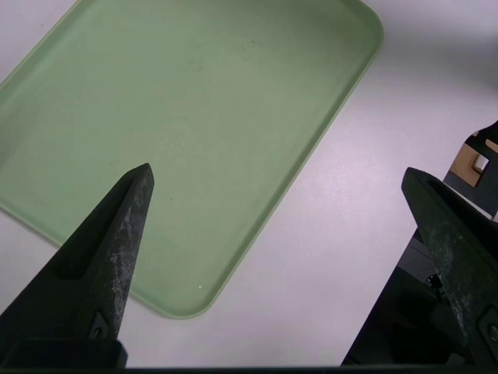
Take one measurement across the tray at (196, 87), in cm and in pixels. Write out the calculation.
Physical span ≈ 27.4 cm
Edges: (57, 23), (292, 179)
Span in pixels = √((292 - 57)² + (179 - 23)²) = 282 px
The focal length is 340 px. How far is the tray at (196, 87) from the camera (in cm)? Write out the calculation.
Distance = focal length · physical span / span in pixels = 340 · 27.4 / 282 = 33.0 cm
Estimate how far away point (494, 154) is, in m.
0.504
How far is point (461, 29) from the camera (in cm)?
39.6
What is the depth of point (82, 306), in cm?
6.9
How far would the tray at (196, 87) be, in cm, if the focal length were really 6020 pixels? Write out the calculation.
Distance = focal length · physical span / span in pixels = 6020 · 27.4 / 282 = 584.9 cm
